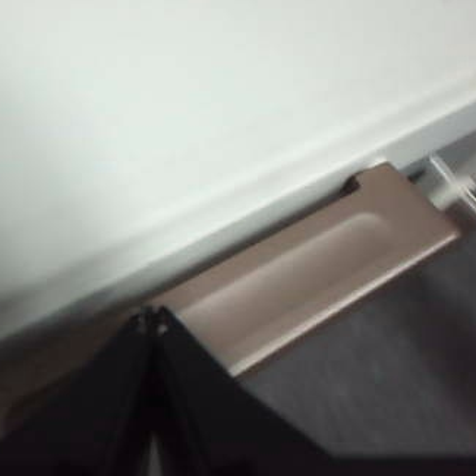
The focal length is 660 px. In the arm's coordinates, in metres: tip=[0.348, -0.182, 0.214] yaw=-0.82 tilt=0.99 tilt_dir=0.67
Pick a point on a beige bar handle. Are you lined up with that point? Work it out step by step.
Beige bar handle: at (317, 270)
Spot straight below the gripper: (156, 357)
Gap right in the picture ≈ 0.038 m
Gap up in the picture ≈ 0.026 m
Picture right, in the arm's axes = (cos(yaw), sin(yaw)) = (cos(-0.82), sin(-0.82)) = (0.682, -0.731)
Picture up, in the arm's axes = (-sin(yaw), cos(yaw)) = (0.731, 0.682)
Move = gap right · picture right + gap up · picture up = 0.038 · (0.682, -0.731) + 0.026 · (0.731, 0.682) = (0.045, -0.010) m
New position = tip + move = (0.348, -0.182) + (0.045, -0.010) = (0.393, -0.192) m
Distance to move = √(0.045² + (-0.010)²) = 0.046 m
Lined up (within 0.02 m)? 0.046 ≥ 0.02, so no
